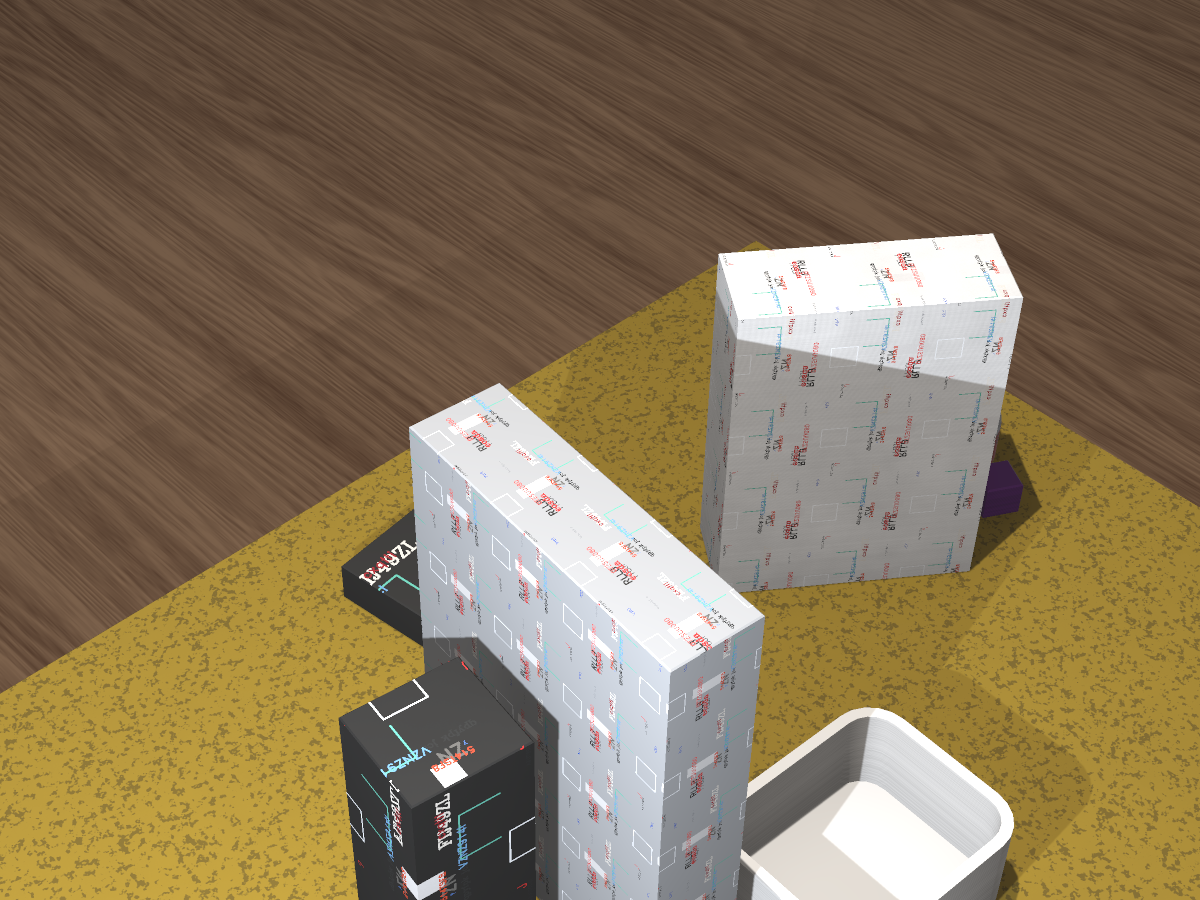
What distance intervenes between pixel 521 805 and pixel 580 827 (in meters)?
0.052

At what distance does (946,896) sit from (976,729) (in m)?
0.173

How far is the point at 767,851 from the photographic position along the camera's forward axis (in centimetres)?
113.7

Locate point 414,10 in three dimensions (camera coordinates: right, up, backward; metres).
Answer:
(-0.311, 0.737, -3.427)

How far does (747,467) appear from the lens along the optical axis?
121.3cm

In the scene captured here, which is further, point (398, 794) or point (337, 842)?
point (337, 842)

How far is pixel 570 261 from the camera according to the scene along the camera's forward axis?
2924 millimetres

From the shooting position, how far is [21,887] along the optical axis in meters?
1.116

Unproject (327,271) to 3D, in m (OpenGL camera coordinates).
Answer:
(-0.386, 0.253, -2.898)

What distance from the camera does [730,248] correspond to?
295.2cm

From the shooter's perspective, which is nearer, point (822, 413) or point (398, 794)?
point (398, 794)

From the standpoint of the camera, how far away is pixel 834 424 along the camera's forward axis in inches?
47.22

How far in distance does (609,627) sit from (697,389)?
54.4 centimetres

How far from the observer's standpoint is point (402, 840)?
962 millimetres

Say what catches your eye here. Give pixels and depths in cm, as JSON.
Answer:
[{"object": "cube", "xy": [1001, 490], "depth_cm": 132.5}]

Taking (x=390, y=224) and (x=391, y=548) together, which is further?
(x=390, y=224)

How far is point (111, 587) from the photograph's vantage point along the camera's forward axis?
2.440 meters

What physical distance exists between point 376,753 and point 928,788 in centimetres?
34.2
